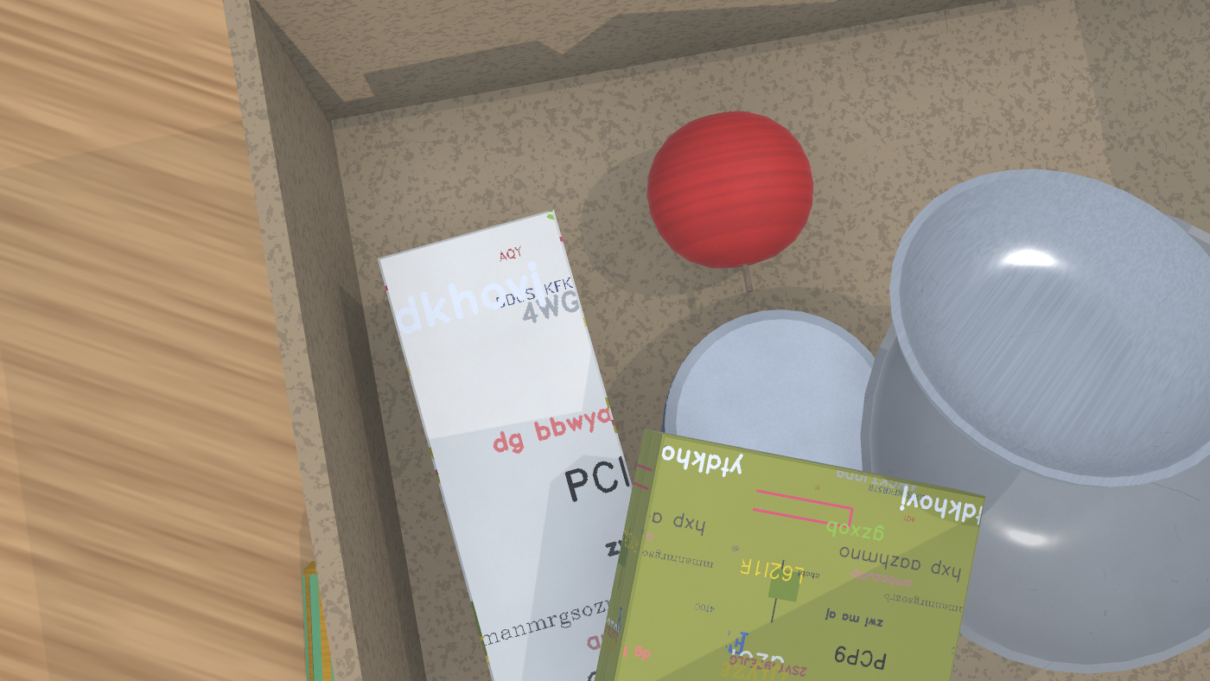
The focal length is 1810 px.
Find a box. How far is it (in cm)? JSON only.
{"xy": [517, 439], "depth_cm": 60.0}
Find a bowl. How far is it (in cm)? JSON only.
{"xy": [1059, 327], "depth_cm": 58.1}
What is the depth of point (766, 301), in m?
0.698
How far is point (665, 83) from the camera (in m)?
0.708
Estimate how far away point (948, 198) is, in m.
0.574
